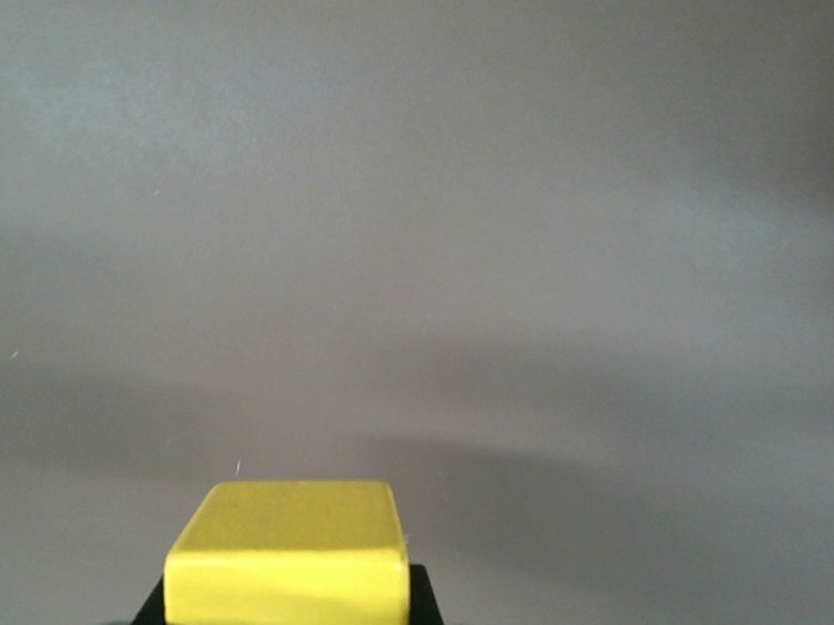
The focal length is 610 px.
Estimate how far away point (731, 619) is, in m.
0.314
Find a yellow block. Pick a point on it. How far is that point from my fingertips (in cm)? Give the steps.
Where the fingertips would meet: pixel (301, 597), depth ≈ 16.4 cm
Yellow block: pixel (286, 577), depth ≈ 11.9 cm
Forward = object depth - fingertip depth = 11.9 - 16.4 = -4.5 cm
Right of the fingertips ≈ 0.0 cm
Down from the fingertips ≈ -2.0 cm
Distance = √(forward² + right² + down²) = √((-4.5)² + 0.0² + (-2.0)²) = 4.9 cm
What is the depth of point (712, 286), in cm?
27.7
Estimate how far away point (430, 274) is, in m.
0.285
